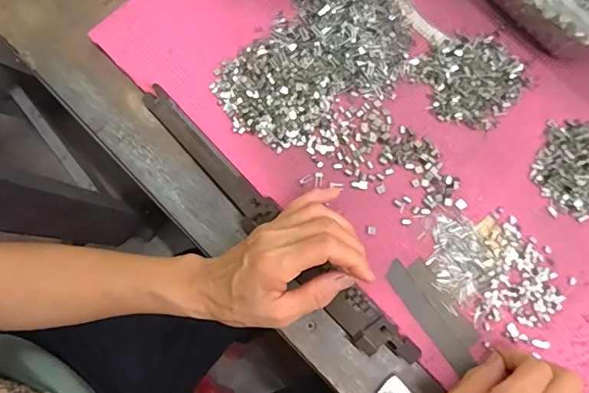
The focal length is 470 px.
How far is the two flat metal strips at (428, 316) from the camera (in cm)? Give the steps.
Edge pixels: (394, 259), (475, 365)
True span ≈ 10.9 cm
Apparent span = √((475 - 394)² + (365 - 259)²) = 133 px
Distance = focal length · true span / apparent span = 470 · 10.9 / 133 = 38.5 cm
